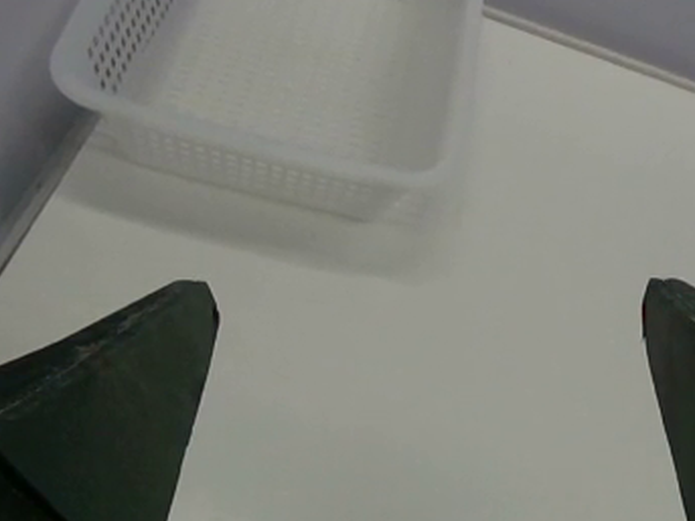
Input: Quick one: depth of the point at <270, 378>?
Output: 525 millimetres
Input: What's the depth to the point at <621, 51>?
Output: 758 millimetres
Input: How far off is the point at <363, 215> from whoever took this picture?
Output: 596 millimetres
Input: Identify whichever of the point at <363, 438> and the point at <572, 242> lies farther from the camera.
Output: The point at <572, 242>
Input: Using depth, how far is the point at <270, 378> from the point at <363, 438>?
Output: 71 millimetres
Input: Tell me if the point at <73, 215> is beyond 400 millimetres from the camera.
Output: Yes
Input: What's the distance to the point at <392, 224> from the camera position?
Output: 605 millimetres
